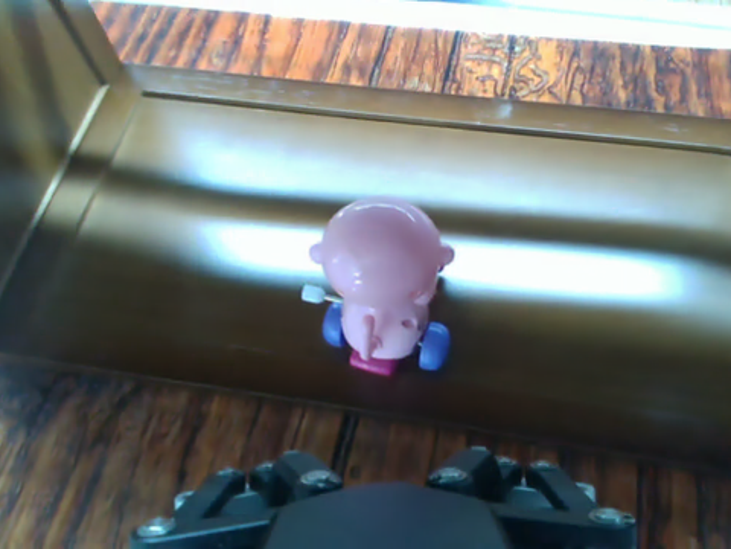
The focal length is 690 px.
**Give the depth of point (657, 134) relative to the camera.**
approximately 38.2 cm

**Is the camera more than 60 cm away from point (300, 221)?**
no

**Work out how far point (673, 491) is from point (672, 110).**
approximately 22.6 cm

